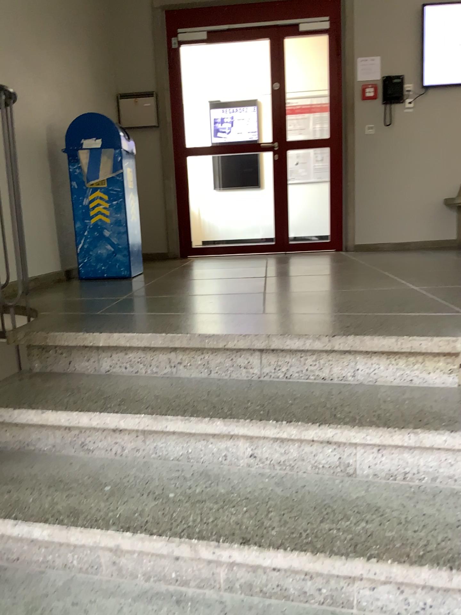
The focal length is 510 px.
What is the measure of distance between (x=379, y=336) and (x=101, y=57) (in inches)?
162

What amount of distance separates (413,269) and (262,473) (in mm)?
2204

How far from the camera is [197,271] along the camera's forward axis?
3.61m

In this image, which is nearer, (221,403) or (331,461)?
(331,461)

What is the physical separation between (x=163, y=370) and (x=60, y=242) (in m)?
2.07

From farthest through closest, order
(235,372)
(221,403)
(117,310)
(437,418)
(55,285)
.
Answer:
(55,285)
(117,310)
(235,372)
(221,403)
(437,418)

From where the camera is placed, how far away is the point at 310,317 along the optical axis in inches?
75.6

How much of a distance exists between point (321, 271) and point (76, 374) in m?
1.85

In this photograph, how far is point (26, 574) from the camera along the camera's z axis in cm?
130

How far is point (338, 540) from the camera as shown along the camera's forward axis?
1.12m

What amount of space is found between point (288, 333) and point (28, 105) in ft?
7.81

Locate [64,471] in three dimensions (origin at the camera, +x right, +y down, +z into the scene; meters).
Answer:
(-0.48, 0.50, 1.49)

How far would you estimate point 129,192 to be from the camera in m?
3.49

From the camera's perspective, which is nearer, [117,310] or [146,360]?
[146,360]

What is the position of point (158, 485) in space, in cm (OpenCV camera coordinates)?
(-19, 50, 138)

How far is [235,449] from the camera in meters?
1.47

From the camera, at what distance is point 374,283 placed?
266 centimetres

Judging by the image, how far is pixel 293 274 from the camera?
10.5 ft

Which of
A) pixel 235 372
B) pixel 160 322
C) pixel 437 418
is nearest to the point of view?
pixel 437 418

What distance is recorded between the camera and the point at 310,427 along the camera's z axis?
1.40 m

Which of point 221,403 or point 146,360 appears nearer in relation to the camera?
point 221,403

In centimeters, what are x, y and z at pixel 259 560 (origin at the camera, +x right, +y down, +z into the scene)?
(7, 57, 113)

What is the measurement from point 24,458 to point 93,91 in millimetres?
3674
